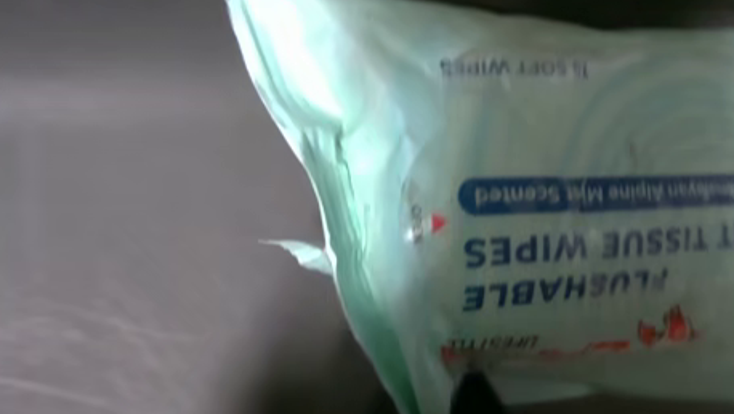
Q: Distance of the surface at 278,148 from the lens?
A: Roughly 9.7 centimeters
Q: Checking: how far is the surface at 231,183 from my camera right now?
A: Roughly 9.5 centimeters
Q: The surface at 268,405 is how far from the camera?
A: Roughly 9.6 centimeters
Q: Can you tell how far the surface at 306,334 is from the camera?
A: Roughly 9.7 centimeters
